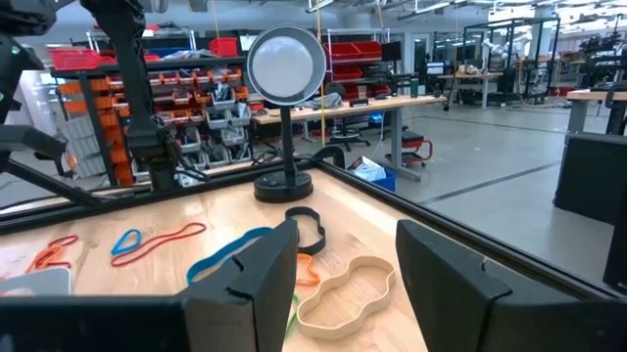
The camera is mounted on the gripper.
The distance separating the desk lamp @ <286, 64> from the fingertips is 43.2 centimetres.
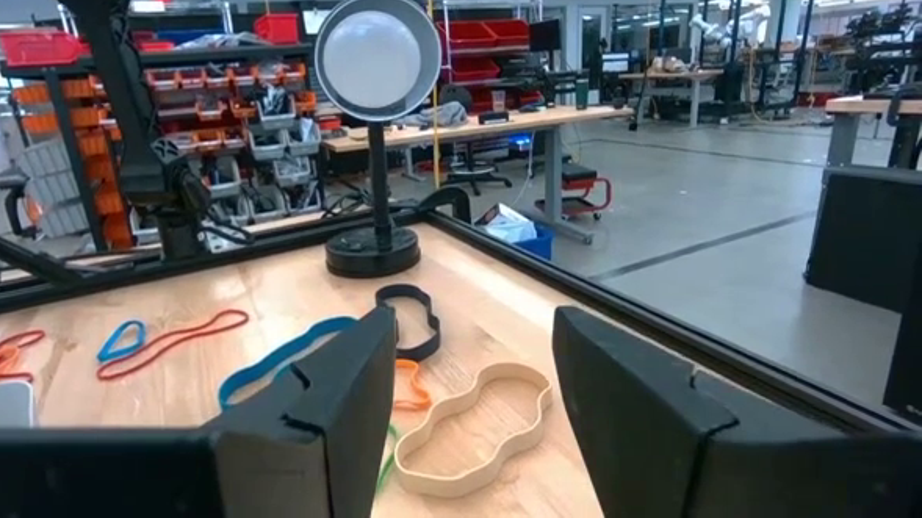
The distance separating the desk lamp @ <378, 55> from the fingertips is 43.1 centimetres.
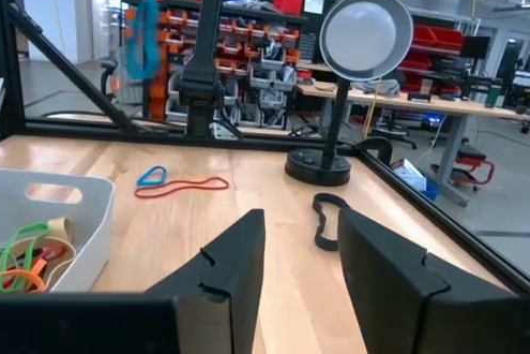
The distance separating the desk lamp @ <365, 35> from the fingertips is 42.9 centimetres.
